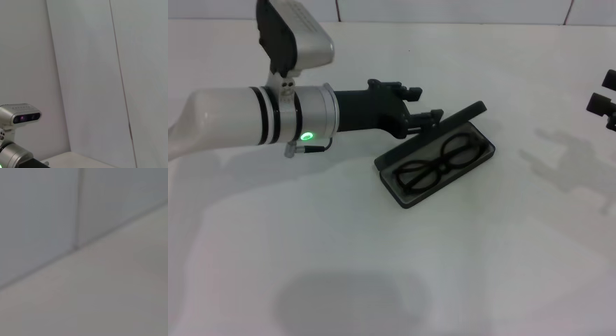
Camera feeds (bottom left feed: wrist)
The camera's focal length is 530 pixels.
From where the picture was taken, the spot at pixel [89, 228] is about 53 cm away.
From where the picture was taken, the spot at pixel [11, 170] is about 40 cm away.
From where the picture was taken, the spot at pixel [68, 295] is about 44 cm away.
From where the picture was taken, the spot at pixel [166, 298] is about 44 cm away.
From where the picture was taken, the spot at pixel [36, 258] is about 48 cm away.
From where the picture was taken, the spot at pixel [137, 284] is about 46 cm away.
